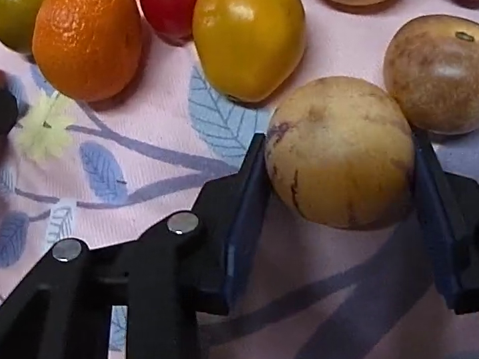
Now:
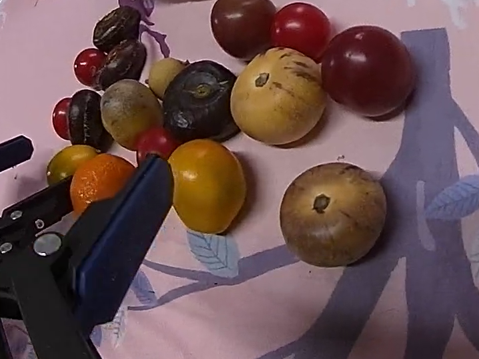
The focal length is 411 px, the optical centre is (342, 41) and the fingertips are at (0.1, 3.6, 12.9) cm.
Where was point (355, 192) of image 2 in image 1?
out of view
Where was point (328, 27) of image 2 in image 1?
out of view
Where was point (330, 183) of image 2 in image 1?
[468, 26]
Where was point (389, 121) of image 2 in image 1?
[477, 11]
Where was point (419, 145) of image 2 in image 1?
out of view
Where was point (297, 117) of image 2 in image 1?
out of view
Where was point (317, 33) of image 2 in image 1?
out of view
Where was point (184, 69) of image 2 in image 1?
out of view
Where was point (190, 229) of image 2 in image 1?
[206, 91]
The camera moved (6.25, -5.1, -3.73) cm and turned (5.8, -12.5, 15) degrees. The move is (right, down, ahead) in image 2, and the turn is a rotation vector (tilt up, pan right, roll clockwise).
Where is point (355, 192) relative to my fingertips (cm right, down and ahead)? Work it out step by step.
In image 1: out of view, so can't triangulate
Depth ≈ 13.6 cm
Right of the camera ≈ 0.4 cm
Down from the camera ≈ 5.3 cm
From the fingertips = (right, down, depth) − fingertips = (0.4, 5.3, 13.6) − (0.1, 3.6, 12.9) = (0.3, 1.7, 0.7) cm
Between the fingers? maybe
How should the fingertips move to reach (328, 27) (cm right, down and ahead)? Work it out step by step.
In image 1: out of view, so can't triangulate
Depth ≈ 20.9 cm
Right of the camera = (x − centre x) × depth ÷ focal length = (328 − 342) × 20.9 ÷ 411 = -0.7 cm
Down from the camera = (y − centre y) × depth ÷ focal length = (27 − 41) × 20.9 ÷ 411 = -0.7 cm
From the fingertips = (right, down, depth) − fingertips = (-0.7, -0.7, 20.9) − (0.1, 3.6, 12.9) = (-0.8, -4.3, 8.0) cm
Between the fingers? no
